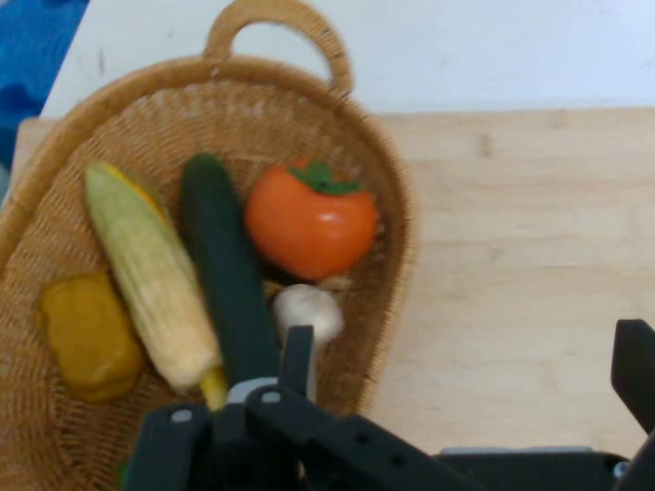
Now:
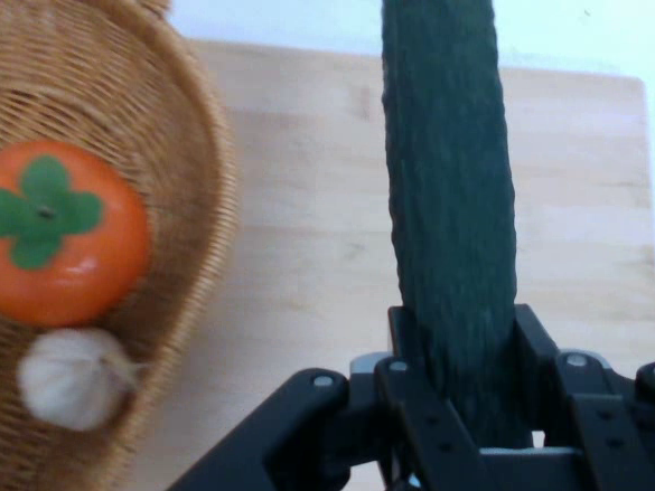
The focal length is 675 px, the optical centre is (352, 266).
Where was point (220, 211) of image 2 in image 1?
[407, 219]
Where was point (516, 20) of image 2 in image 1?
[596, 74]
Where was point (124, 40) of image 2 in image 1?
[319, 115]
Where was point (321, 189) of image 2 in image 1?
[463, 211]
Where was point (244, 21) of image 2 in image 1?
[388, 98]
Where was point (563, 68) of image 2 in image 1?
[639, 105]
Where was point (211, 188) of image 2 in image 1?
[395, 207]
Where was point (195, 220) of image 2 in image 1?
[381, 234]
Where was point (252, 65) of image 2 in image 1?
[400, 127]
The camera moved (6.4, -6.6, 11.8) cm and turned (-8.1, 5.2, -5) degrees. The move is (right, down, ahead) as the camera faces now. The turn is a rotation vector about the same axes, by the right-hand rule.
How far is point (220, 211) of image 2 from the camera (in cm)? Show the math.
In image 1: (407, 219)
Lens distortion: small
Without the rotation = (407, 219) rotated by (8.1, -5.2, 5) degrees = (354, 124)
Shift in x = 354 − 220 = 134 px
Pixels from centre = 354 − 352 = 2 px
Depth = (focal length × move right − pixels from centre × move ahead) / shift = (675 × 6.4 − 2 × 11.8) / 134 = (4320 − 23.6) / 134 = 4296.4 / 134 = 32.1 cm
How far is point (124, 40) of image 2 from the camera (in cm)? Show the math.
In image 1: (319, 115)
Lens distortion: small
Without the rotation = (319, 115) rotated by (8.1, -5.2, 5) degrees = (273, 4)
Shift in x = 273 − 124 = 149 px
Pixels from centre = 273 − 352 = -79 px
Depth = (focal length × move right − pixels from centre × move ahead) / shift = (675 × 6.4 − (-79) × 11.8) / 149 = (4320 − (-932.2)) / 149 = 5252.2 / 149 = 35.2 cm
